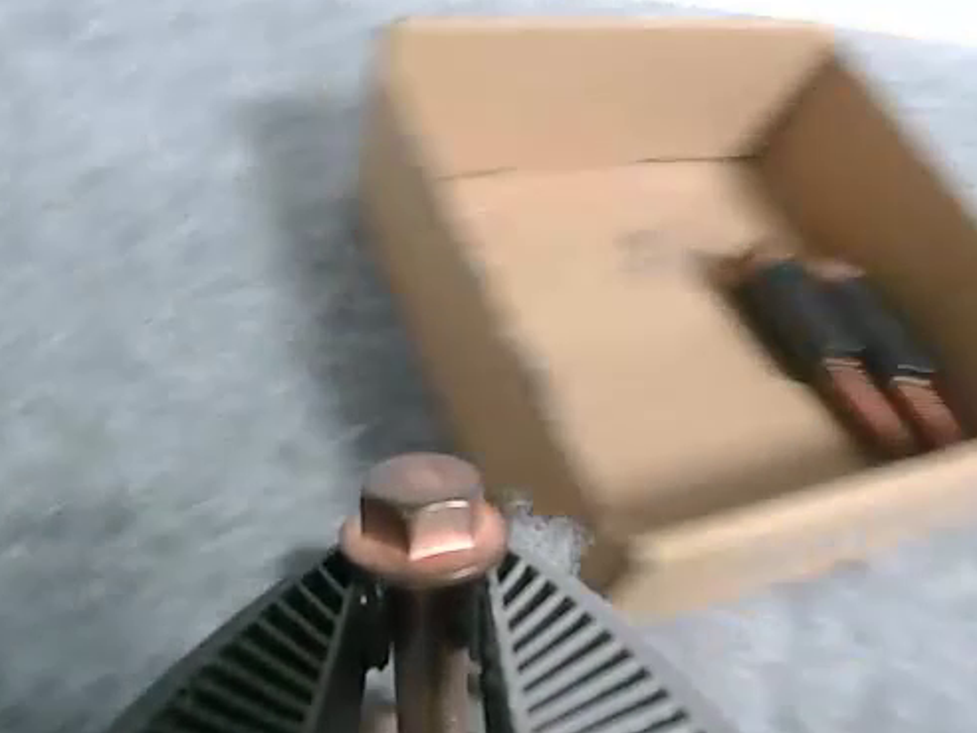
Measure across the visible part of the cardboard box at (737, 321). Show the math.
Actual size ≈ 15.5 cm
Edges: (608, 20), (840, 560)
Size in the image = √((840 − 608)² + (560 − 20)²) = 588 px
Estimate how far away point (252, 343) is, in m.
0.223
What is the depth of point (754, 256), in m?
0.271
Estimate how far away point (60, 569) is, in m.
0.180
